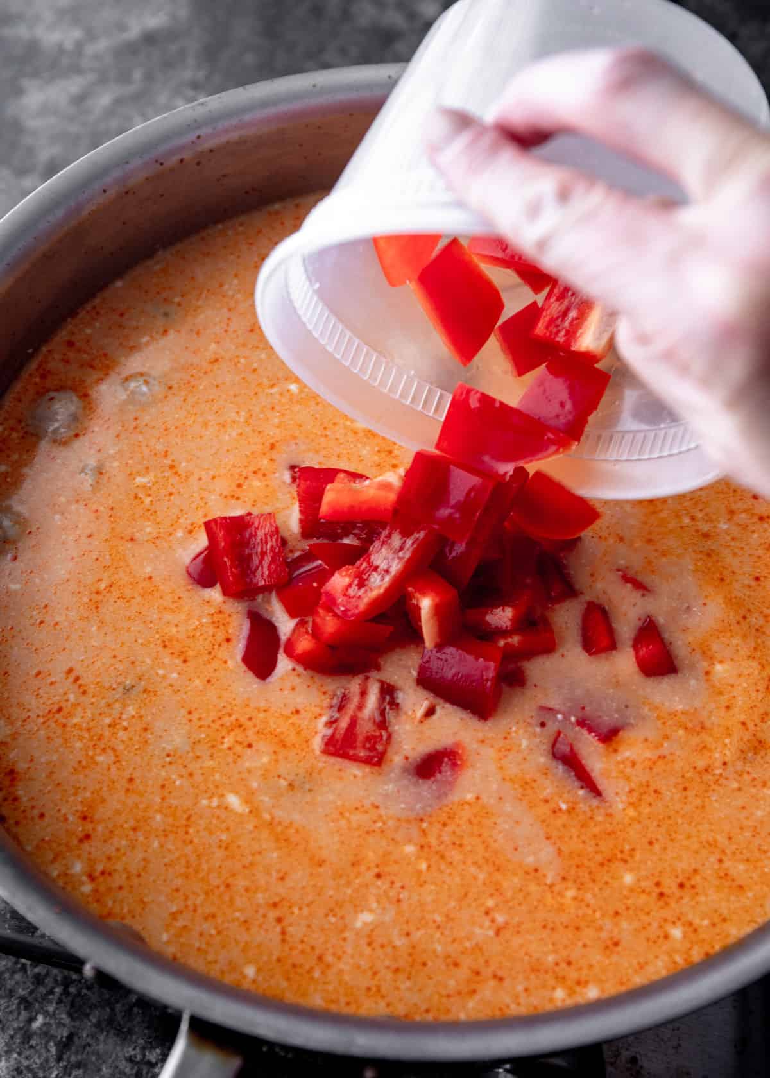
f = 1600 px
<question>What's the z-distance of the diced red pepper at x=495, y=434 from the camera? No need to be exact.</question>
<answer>Somewhere near 37 cm.</answer>
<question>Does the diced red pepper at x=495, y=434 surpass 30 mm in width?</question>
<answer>no</answer>
